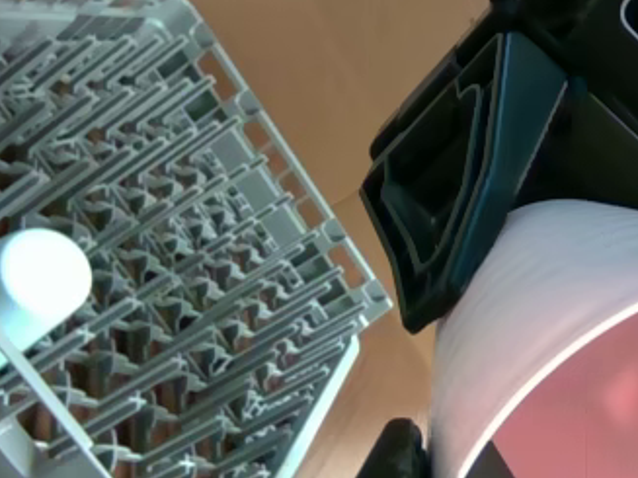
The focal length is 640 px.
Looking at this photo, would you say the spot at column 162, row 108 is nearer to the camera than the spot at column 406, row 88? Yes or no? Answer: Yes.
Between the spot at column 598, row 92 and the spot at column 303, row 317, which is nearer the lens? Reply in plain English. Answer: The spot at column 598, row 92, by the look of it.
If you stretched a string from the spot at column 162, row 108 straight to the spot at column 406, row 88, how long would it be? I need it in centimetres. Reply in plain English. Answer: Best guess: 37.6 centimeters.
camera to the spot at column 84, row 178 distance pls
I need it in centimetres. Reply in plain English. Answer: I'd estimate 60.5 centimeters.
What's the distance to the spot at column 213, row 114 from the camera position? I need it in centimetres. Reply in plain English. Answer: 80.9 centimeters or so.
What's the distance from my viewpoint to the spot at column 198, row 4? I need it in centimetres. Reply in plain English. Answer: I'd estimate 100.2 centimeters.
